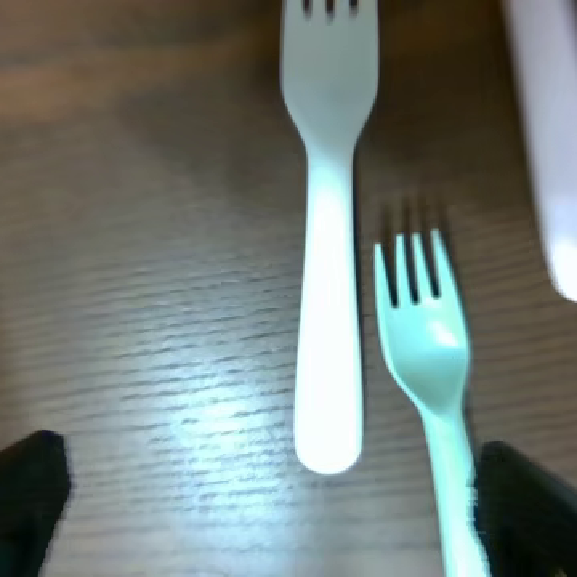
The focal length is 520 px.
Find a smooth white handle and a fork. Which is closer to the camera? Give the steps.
Smooth white handle: at (327, 387), depth ≈ 16.8 cm
Fork: at (330, 29), depth ≈ 14.1 cm
Depths: 14.1 < 16.8
Closer: fork
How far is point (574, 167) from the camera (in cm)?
14.2
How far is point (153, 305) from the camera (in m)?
0.167
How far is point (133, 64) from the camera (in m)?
0.148
